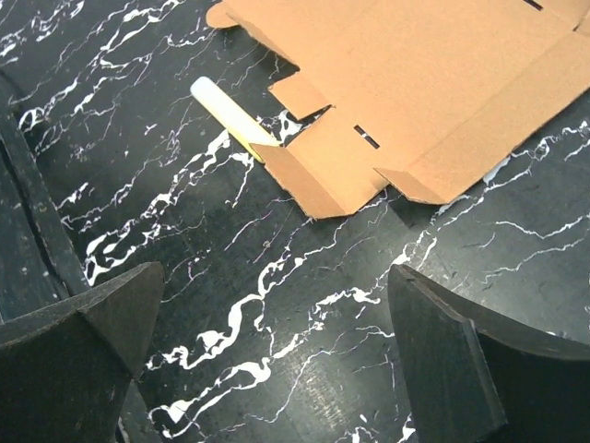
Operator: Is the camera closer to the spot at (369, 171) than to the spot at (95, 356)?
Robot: no
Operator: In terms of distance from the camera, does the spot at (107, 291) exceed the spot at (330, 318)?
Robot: no
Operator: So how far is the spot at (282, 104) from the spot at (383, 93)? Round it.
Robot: 9 cm
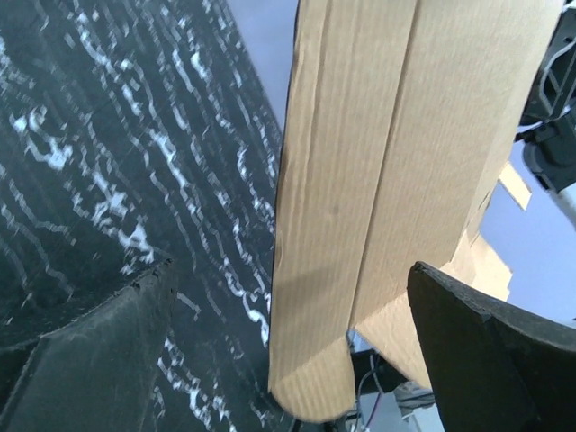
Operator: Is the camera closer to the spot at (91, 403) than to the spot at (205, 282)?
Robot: yes
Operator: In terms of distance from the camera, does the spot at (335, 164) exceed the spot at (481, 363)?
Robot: yes
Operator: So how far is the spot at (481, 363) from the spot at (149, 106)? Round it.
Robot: 39 cm
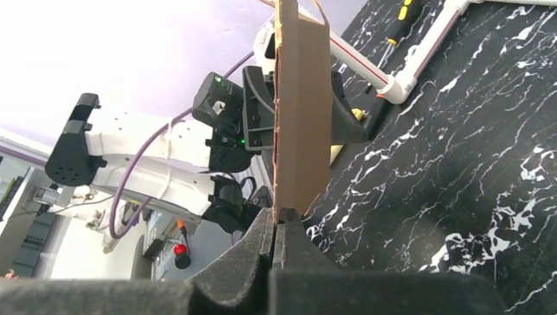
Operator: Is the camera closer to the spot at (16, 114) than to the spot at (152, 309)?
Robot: no
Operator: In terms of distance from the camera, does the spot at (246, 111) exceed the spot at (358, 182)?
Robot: no
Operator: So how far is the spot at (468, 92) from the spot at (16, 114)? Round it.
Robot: 92 cm
